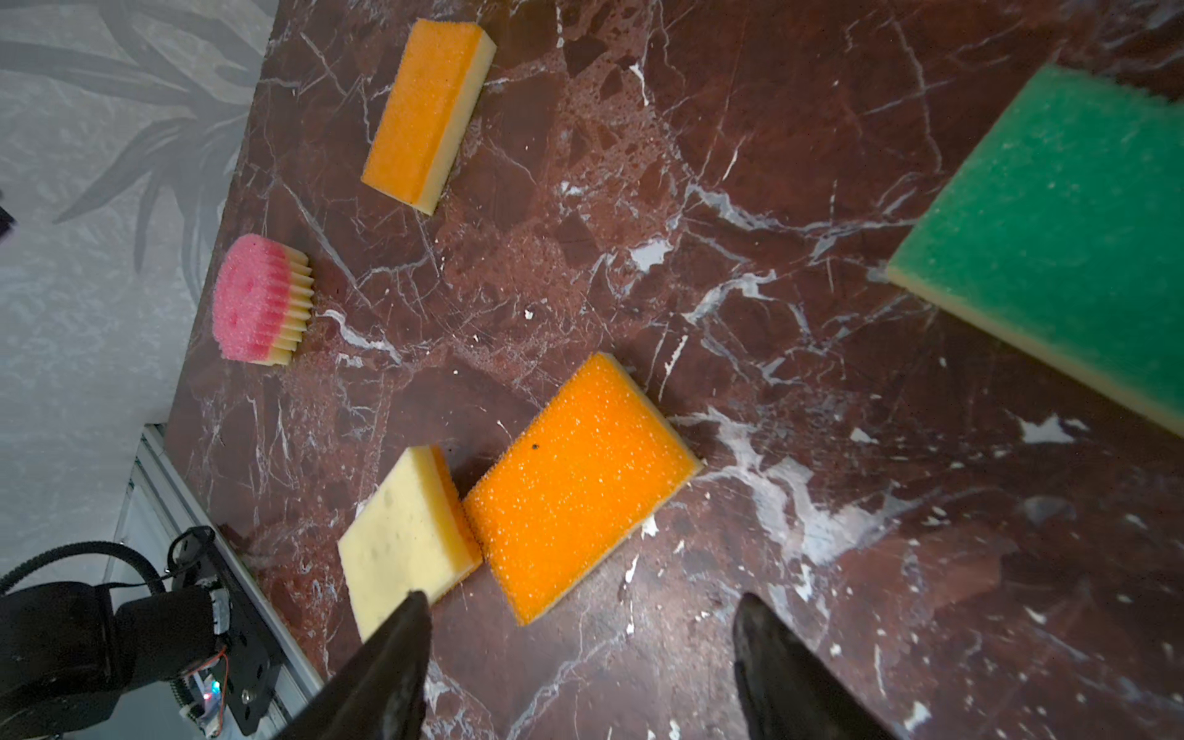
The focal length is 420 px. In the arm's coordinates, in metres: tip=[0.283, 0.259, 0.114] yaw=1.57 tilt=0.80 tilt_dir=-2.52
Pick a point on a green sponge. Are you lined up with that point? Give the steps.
Green sponge: at (1046, 245)
Where the gripper would land, going straight down: (704, 530)
Offset right in the picture ≈ 0.112 m
Offset up in the picture ≈ 0.091 m
Picture right, in the arm's axes = (cos(yaw), sin(yaw)) = (cos(1.57), sin(1.57)) = (0.001, 1.000)
Picture up, in the arm's axes = (-sin(yaw), cos(yaw)) = (-1.000, 0.001)
Move = offset right × picture right + offset up × picture up = 0.112 × (0.001, 1.000) + 0.091 × (-1.000, 0.001) = (-0.091, 0.112) m
Target = tip + move = (0.283, 0.259) + (-0.091, 0.112) = (0.192, 0.371) m
Distance to move = √((-0.091)² + 0.112²) = 0.144 m
Lined up (within 0.02 m)? 0.144 ≥ 0.02, so no
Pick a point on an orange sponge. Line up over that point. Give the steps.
Orange sponge: at (598, 464)
Where the gripper would land, going straight down: (704, 530)
Offset right in the picture ≈ -0.042 m
Offset up in the picture ≈ 0.027 m
Picture right, in the arm's axes = (cos(yaw), sin(yaw)) = (cos(1.57), sin(1.57)) = (0.001, 1.000)
Picture up, in the arm's axes = (-sin(yaw), cos(yaw)) = (-1.000, 0.001)
Move = offset right × picture right + offset up × picture up = -0.042 × (0.001, 1.000) + 0.027 × (-1.000, 0.001) = (-0.027, -0.042) m
Target = tip + move = (0.283, 0.259) + (-0.027, -0.042) = (0.256, 0.217) m
Distance to move = √((-0.027)² + (-0.042)²) = 0.050 m
Lined up already (within 0.02 m)? 0.050 ≥ 0.02, so no
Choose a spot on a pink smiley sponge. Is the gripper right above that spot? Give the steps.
Pink smiley sponge: at (265, 275)
Where the gripper would land, going straight down: (704, 530)
Offset right in the picture ≈ -0.337 m
Offset up in the picture ≈ 0.162 m
Picture right, in the arm's axes = (cos(yaw), sin(yaw)) = (cos(1.57), sin(1.57)) = (0.001, 1.000)
Picture up, in the arm's axes = (-sin(yaw), cos(yaw)) = (-1.000, 0.001)
Move = offset right × picture right + offset up × picture up = -0.337 × (0.001, 1.000) + 0.162 × (-1.000, 0.001) = (-0.162, -0.337) m
Target = tip + move = (0.283, 0.259) + (-0.162, -0.337) = (0.121, -0.078) m
Distance to move = √((-0.162)² + (-0.337)²) = 0.374 m
Lined up (within 0.02 m)? 0.374 ≥ 0.02, so no
